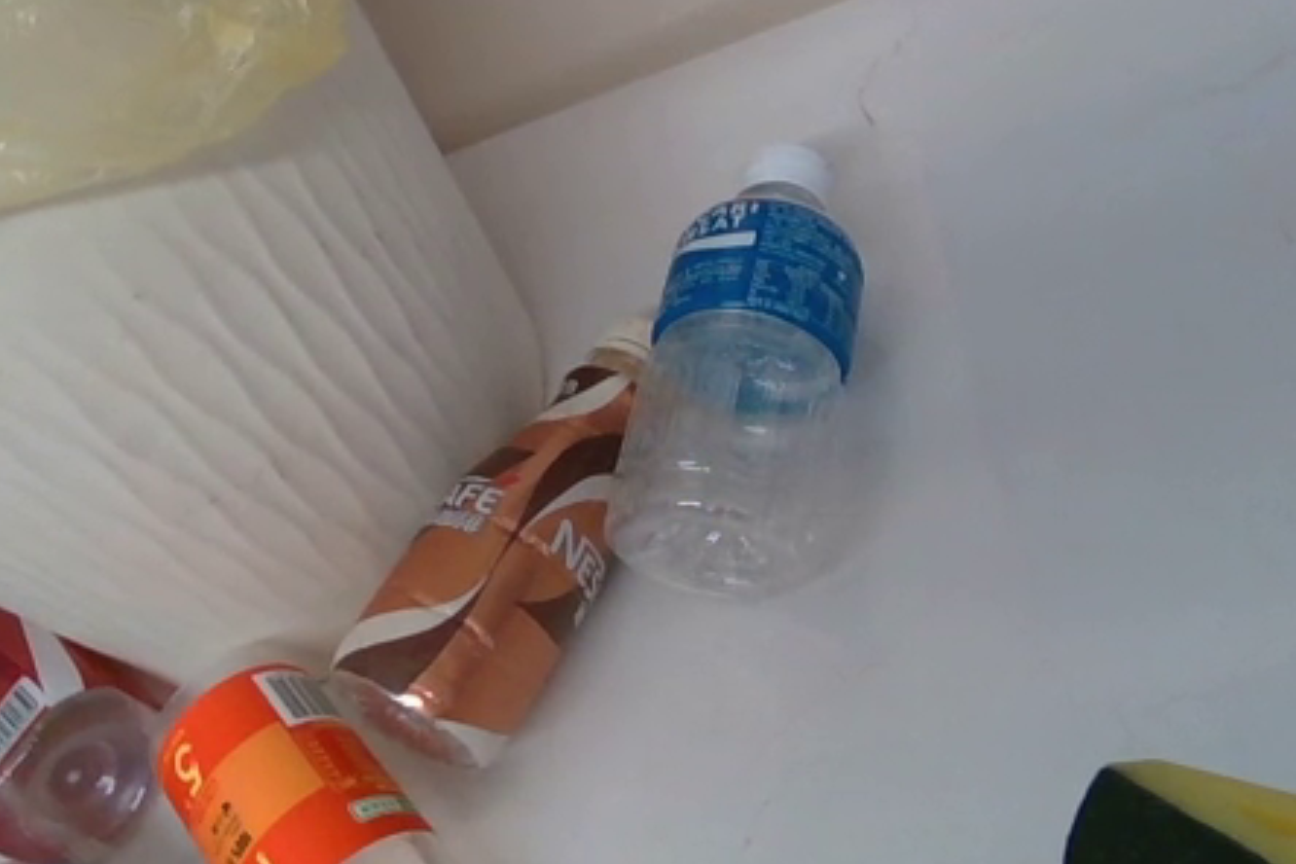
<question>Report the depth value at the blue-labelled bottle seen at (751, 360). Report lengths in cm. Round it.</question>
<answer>Its depth is about 35 cm.</answer>
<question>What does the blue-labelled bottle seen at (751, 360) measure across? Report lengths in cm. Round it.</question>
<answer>Best guess: 6 cm.</answer>
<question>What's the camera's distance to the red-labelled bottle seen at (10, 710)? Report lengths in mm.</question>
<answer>That's 386 mm.</answer>
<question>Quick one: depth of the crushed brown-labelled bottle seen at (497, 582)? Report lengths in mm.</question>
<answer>It's about 342 mm away.</answer>
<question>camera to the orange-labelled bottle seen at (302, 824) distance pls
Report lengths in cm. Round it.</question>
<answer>About 32 cm.</answer>
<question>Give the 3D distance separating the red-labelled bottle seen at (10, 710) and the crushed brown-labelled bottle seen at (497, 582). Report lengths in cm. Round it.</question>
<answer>They're about 18 cm apart.</answer>
